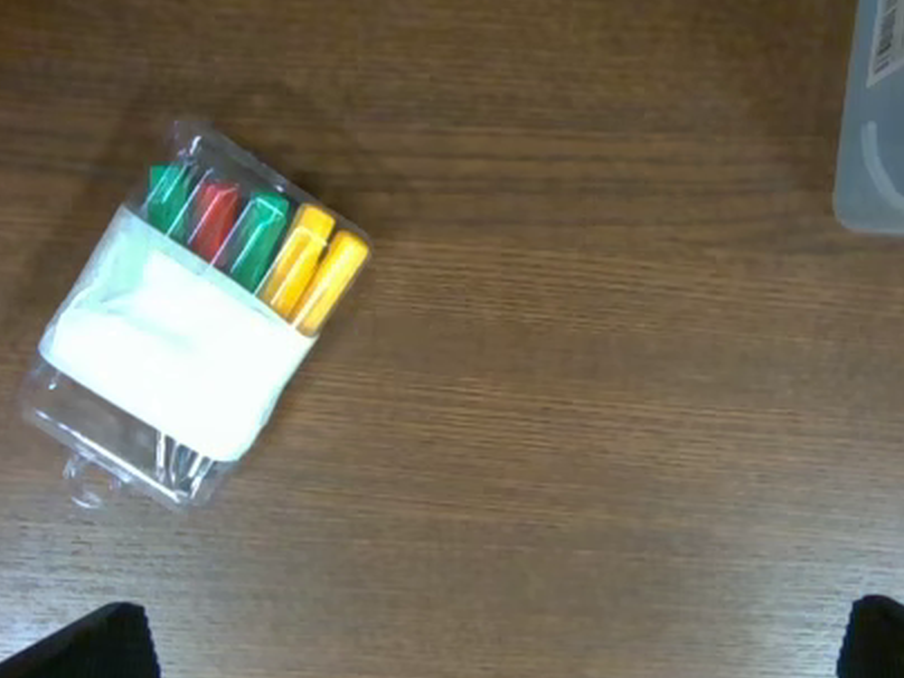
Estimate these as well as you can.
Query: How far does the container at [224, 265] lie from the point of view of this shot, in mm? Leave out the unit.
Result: 222
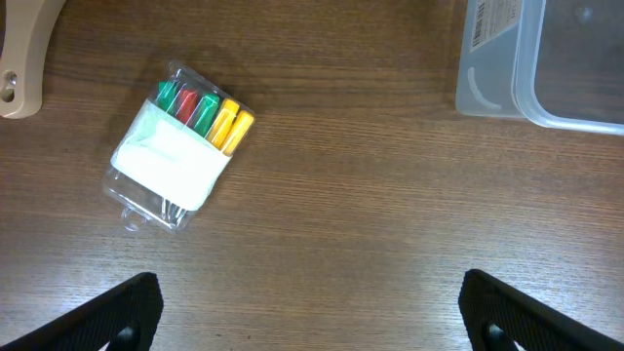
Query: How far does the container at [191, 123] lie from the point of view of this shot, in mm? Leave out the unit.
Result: 222
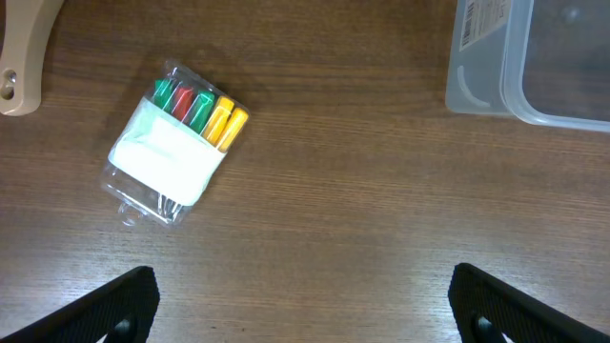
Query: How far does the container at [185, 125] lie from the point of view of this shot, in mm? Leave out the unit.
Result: 219
